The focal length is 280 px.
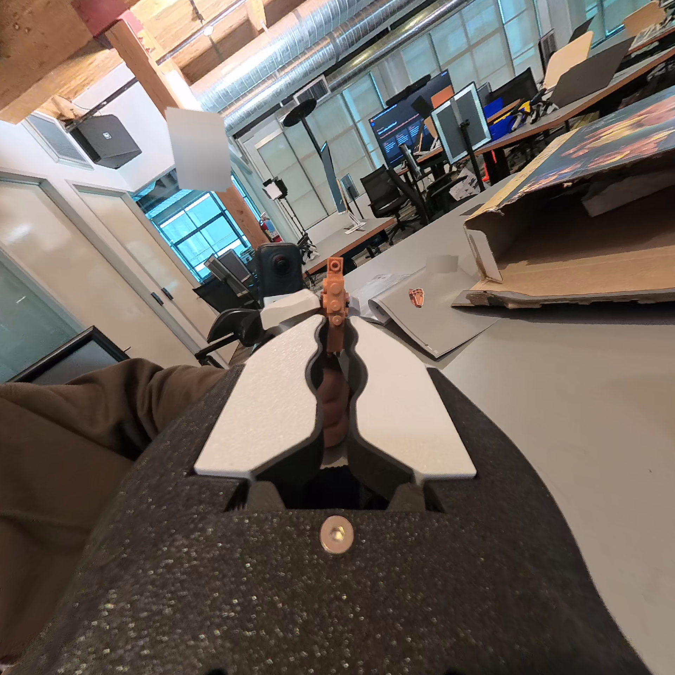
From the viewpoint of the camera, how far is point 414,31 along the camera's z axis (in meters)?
4.791

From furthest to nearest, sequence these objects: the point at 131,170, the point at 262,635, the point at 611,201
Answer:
the point at 131,170, the point at 611,201, the point at 262,635

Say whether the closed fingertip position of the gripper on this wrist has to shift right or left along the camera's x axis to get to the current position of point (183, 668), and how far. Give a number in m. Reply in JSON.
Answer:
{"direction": "left", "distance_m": 0.019}

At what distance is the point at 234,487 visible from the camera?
0.060 meters

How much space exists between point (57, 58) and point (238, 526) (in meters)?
3.770

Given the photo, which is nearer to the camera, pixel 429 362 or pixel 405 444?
pixel 405 444

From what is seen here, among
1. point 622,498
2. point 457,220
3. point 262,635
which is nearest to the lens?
point 262,635

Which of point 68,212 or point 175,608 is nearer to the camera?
point 175,608

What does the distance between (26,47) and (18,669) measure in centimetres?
387.0

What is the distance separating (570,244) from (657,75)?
407.3 cm

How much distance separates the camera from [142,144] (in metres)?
3.614

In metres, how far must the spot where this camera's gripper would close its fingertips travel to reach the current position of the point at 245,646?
0.118

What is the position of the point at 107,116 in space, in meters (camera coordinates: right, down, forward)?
(-2.705, -2.597, 3.324)

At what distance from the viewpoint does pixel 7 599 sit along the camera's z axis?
207mm

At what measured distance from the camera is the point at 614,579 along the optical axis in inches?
4.43

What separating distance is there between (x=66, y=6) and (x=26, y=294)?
216.8 centimetres

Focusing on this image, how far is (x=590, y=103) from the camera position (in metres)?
1.593

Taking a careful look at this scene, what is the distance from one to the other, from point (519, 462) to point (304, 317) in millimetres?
118

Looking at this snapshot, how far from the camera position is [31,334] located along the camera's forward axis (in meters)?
1.793

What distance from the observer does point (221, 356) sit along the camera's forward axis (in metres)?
3.517

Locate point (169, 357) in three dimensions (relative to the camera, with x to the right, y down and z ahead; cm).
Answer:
(-168.5, 20.0, 284.9)

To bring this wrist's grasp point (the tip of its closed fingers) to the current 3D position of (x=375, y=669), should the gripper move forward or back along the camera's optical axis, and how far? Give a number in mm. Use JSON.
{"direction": "back", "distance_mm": 107}

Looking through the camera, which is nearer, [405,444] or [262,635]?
[262,635]

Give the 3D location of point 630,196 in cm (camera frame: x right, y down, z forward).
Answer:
(32.4, -15.6, 31.3)

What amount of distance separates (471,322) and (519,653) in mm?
287

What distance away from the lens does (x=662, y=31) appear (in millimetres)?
2758

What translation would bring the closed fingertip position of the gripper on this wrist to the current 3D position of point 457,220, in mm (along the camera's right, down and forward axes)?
(268, -254, 489)
